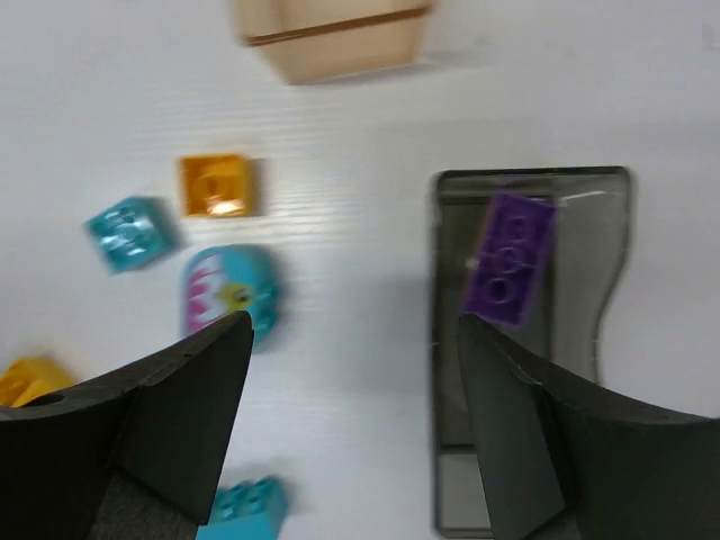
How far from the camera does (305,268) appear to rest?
24.9 cm

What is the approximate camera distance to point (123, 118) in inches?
9.64

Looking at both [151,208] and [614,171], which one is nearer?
[614,171]

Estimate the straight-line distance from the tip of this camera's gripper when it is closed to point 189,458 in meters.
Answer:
0.065

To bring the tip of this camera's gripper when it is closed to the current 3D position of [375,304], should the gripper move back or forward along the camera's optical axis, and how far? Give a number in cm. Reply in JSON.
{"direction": "forward", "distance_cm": 10.0}

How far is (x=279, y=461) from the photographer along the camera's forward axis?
261 mm

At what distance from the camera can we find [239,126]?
0.242m

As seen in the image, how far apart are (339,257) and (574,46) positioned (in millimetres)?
167

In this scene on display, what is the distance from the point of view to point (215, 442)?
0.118 m

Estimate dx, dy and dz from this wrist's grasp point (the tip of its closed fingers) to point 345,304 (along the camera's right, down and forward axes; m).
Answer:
(-0.008, 0.002, 0.100)

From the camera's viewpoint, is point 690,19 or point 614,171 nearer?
point 614,171

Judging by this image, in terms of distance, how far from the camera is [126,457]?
7.6 cm

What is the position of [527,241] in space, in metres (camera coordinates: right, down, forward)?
(0.077, -0.013, 0.217)

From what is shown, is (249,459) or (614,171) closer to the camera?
(614,171)

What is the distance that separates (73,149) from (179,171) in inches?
2.48

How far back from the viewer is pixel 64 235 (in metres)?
0.253

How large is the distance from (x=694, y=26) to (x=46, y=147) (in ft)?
1.173

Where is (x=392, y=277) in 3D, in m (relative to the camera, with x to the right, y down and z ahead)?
(0.012, 0.006, 0.247)

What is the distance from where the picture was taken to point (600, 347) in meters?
0.245

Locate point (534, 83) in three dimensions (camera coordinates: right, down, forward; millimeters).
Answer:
(88, -97, 233)

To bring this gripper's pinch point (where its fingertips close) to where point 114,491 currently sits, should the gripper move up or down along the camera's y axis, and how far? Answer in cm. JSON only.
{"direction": "down", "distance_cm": 1.8}

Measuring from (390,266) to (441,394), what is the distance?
3.10 inches

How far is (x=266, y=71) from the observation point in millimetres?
239

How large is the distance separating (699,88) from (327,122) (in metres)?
0.197

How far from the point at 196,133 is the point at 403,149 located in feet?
0.378
